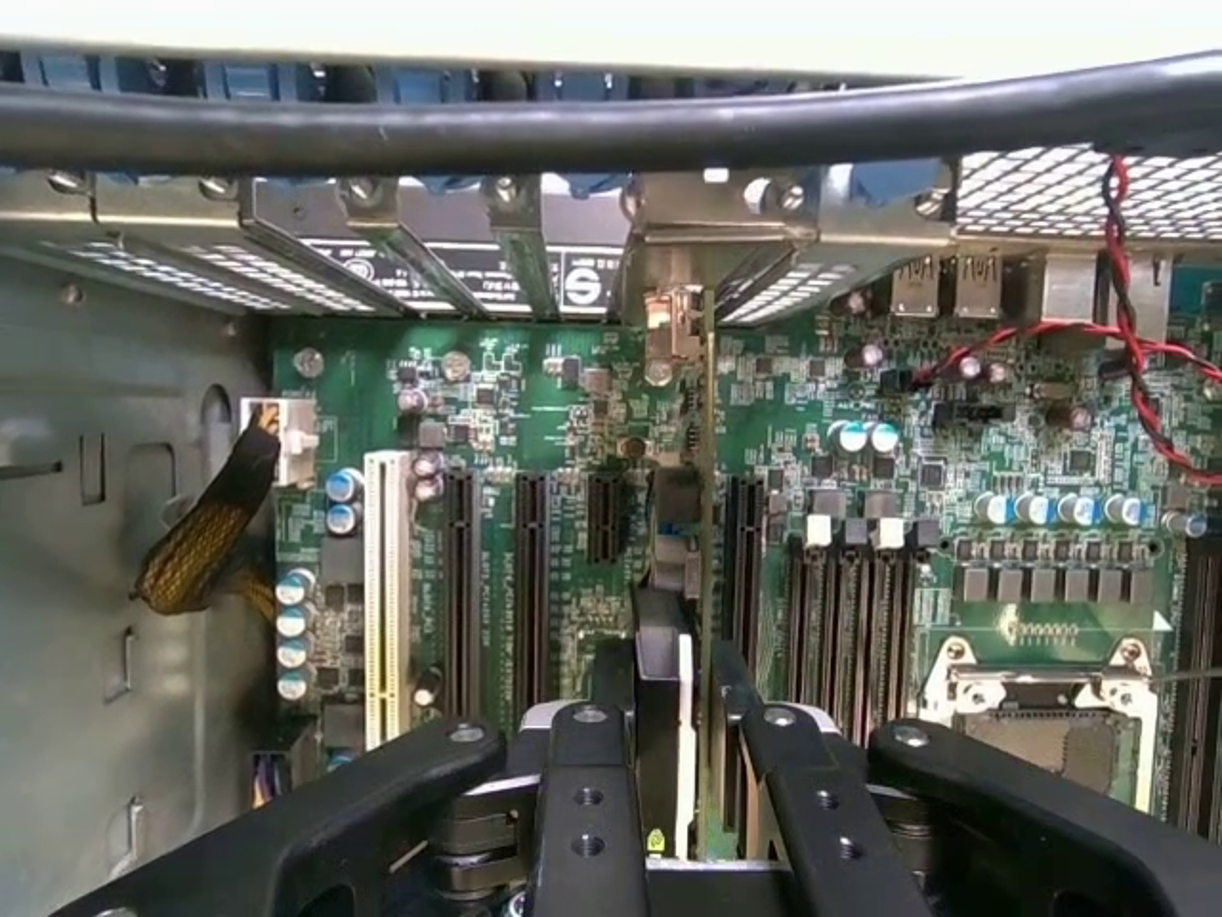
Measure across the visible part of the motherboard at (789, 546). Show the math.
Actual span: about 27.6 cm
Edges: (277, 515), (1192, 572)
Span in pixels = sqrt((1192 - 277)^2 + (572 - 515)^2) = 917 px
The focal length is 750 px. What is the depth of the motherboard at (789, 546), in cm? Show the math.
Depth = focal length * actual span / span in pixels = 750 * 27.6 / 917 = 22.6 cm
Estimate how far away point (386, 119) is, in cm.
7.5
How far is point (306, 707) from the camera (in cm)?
21.8
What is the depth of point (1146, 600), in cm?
22.3
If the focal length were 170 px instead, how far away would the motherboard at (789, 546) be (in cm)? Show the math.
Depth = focal length * actual span / span in pixels = 170 * 27.6 / 917 = 5.1 cm
